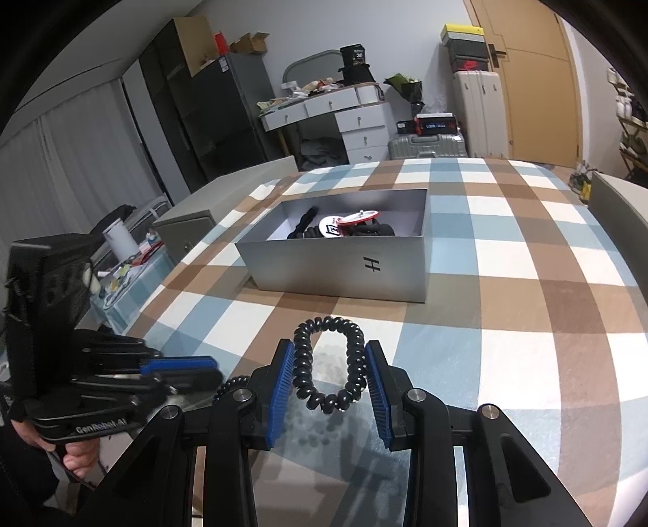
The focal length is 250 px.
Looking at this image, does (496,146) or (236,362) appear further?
(496,146)

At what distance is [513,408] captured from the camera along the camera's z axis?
0.331ft

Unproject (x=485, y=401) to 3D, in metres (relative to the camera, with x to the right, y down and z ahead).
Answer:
(0.101, 0.084, 0.114)

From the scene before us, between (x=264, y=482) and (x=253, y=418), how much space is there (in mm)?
98

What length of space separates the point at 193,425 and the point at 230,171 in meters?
2.554

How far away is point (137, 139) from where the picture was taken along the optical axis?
2.286m

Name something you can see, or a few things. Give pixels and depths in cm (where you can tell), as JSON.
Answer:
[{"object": "grey open box", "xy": [343, 259], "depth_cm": 20.2}, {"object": "black coiled bracelet", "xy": [327, 367]}]

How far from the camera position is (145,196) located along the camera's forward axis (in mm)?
2679

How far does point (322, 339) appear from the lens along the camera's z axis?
7.79 inches

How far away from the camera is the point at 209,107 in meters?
1.793

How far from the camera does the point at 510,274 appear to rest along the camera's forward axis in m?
0.187

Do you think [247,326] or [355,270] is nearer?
[355,270]

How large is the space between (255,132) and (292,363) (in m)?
2.142

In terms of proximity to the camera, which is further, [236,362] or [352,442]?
[236,362]

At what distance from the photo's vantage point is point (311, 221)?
309 mm

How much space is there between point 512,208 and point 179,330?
1.534 feet

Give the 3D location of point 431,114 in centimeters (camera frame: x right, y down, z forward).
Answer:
(61.2, -87.9, 117.6)

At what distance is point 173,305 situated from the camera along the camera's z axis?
0.313m
